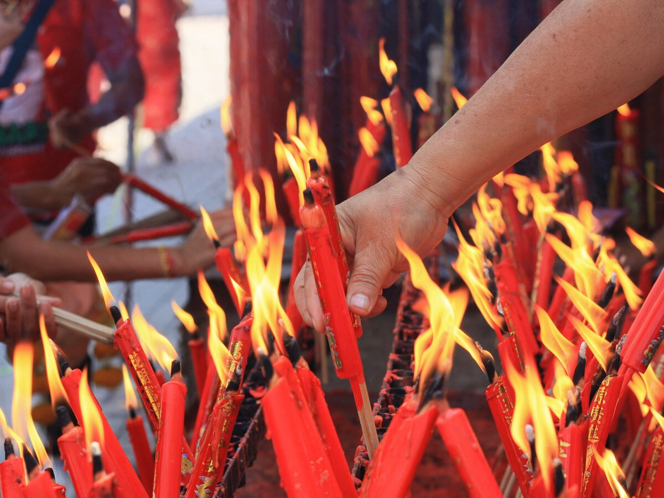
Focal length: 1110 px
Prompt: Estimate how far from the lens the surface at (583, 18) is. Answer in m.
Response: 1.141 m

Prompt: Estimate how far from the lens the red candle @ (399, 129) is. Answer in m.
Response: 1.582 m

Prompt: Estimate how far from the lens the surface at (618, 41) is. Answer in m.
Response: 1.141 m

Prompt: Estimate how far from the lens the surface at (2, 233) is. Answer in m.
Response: 1.968 m

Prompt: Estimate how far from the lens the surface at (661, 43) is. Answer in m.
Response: 1.158 m

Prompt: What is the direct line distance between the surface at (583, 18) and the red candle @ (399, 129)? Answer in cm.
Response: 47.5 cm

